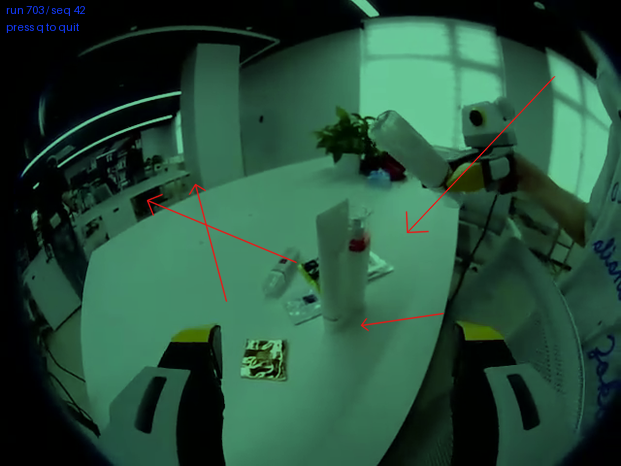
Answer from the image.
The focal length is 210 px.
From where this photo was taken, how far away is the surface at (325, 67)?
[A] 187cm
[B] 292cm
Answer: [A] 187cm
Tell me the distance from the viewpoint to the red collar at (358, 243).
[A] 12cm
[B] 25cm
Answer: [B] 25cm
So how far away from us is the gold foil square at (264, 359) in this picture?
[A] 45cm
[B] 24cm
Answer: [B] 24cm
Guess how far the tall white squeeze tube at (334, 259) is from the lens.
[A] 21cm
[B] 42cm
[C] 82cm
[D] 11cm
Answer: [A] 21cm
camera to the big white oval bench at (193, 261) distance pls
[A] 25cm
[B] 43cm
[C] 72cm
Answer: [B] 43cm
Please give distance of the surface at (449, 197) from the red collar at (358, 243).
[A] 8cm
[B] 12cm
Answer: [B] 12cm
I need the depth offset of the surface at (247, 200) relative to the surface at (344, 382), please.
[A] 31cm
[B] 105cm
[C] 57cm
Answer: [C] 57cm
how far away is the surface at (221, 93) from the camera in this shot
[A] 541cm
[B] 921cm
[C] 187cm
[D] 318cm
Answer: [C] 187cm
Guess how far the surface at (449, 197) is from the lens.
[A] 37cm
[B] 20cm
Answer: [B] 20cm
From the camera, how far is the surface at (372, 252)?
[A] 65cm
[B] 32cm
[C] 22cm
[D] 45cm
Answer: [D] 45cm
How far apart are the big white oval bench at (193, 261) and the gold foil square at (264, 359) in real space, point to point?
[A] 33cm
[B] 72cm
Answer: [A] 33cm
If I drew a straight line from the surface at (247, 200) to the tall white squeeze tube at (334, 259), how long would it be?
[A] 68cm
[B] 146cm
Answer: [A] 68cm
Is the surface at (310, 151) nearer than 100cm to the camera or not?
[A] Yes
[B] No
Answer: [B] No
